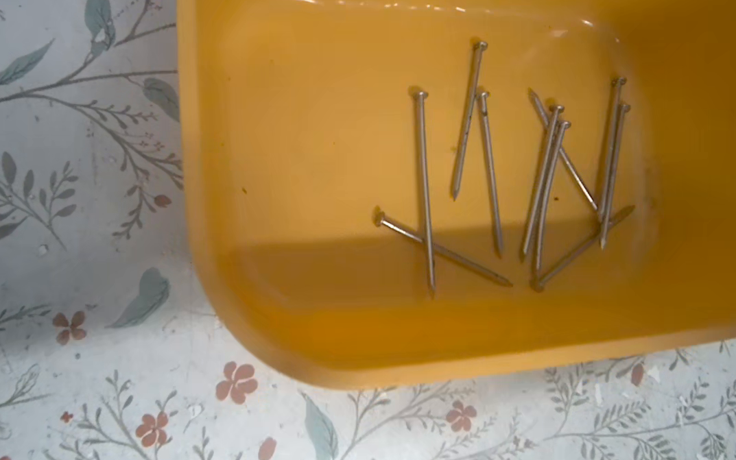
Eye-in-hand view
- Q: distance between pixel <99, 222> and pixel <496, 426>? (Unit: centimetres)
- Close to 19.6 cm.
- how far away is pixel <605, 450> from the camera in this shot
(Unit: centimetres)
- 24.4 cm from the camera.
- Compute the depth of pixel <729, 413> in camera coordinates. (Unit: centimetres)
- 27.4 cm or so.
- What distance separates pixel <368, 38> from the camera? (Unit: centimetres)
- Depth: 21.6 cm.
